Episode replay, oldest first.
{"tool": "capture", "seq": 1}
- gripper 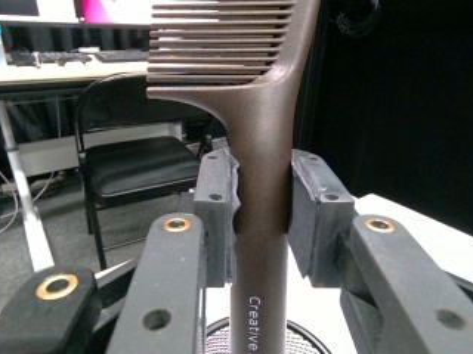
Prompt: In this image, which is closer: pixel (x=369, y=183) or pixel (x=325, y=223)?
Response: pixel (x=325, y=223)

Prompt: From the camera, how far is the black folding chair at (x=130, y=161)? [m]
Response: around 1.133 m

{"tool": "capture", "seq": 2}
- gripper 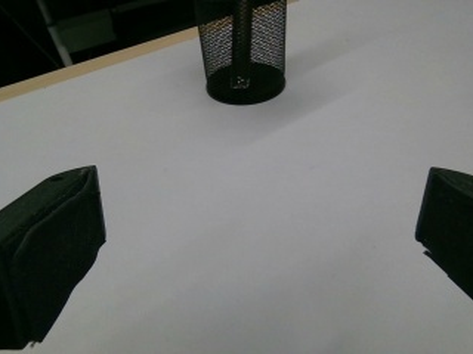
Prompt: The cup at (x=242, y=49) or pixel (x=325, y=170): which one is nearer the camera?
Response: pixel (x=325, y=170)

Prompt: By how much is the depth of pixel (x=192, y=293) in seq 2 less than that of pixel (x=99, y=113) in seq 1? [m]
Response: 0.716 m

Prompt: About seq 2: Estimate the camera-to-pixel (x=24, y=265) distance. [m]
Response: around 0.061 m

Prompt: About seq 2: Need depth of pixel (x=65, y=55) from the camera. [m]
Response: around 1.494 m

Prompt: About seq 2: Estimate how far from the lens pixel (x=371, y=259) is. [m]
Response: around 0.181 m

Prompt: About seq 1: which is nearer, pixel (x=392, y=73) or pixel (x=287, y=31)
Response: pixel (x=287, y=31)

